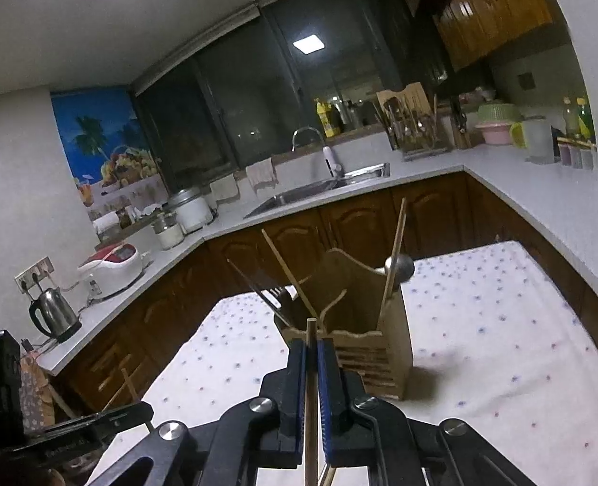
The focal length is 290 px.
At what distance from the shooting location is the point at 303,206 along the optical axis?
139.1cm

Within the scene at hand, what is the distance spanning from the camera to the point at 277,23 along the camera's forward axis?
1.688 meters

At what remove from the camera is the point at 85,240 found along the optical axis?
56.29 inches

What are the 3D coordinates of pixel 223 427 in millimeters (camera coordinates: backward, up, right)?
(-61, -45, -19)

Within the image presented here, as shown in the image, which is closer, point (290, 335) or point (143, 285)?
point (290, 335)

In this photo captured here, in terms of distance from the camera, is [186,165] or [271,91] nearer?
[271,91]

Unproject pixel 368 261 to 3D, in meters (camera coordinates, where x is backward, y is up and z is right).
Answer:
(-1.418, -0.087, 0.345)

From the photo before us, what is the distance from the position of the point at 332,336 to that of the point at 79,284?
1.645 meters

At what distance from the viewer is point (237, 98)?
6.571ft

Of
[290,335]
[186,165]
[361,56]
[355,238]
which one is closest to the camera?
[290,335]

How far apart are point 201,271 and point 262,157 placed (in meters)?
0.997

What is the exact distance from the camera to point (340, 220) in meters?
1.378

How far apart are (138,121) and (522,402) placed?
9.312ft

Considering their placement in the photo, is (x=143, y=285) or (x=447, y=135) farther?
(x=447, y=135)

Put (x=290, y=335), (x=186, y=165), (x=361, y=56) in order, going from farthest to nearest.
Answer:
(x=186, y=165), (x=361, y=56), (x=290, y=335)

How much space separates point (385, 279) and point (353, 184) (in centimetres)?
108.5

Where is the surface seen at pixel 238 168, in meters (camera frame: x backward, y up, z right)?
(-2.161, 0.574, -0.463)

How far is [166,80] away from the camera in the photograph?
2.050 meters

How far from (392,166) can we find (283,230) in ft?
2.257

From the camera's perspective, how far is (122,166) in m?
1.940

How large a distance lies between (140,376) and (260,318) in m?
0.811

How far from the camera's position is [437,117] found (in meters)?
1.431

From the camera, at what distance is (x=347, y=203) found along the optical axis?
133.7cm
